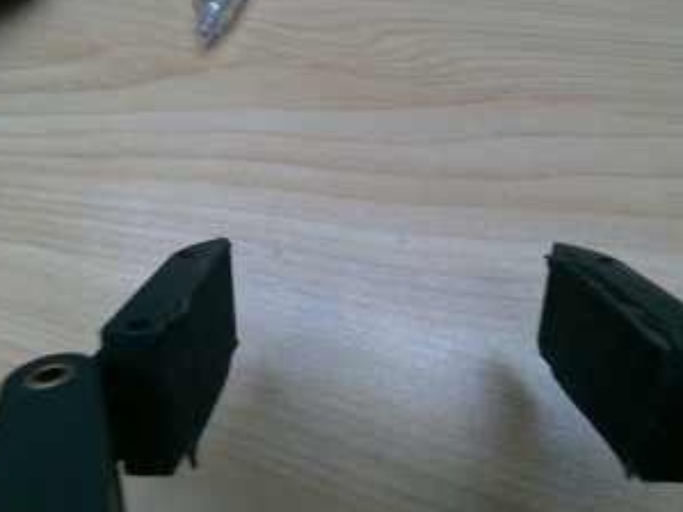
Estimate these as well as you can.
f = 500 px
If you measured straight from pixel (547, 104) to pixel (462, 346) with a ruler, what would you get?
A: 3.1 cm
B: 5.3 cm
C: 8.9 cm
D: 15.0 cm
C
Quick one: depth of pixel (382, 94)?
A: 24.2 cm
B: 16.2 cm
C: 10.9 cm
B
Camera-to-pixel (512, 396) range?
A: 11.0 cm
B: 20.9 cm
C: 5.8 cm
A
Who's farther from the camera here, pixel (49, 211) or pixel (384, 460)?
A: pixel (384, 460)
B: pixel (49, 211)
B
Along the viewing direction, how far away is pixel (145, 462)?
A: 12.8 cm
B: 7.2 cm
B
Need depth of pixel (547, 104) from the camera.
A: 15.8 cm
B: 7.3 cm
C: 3.4 cm
A
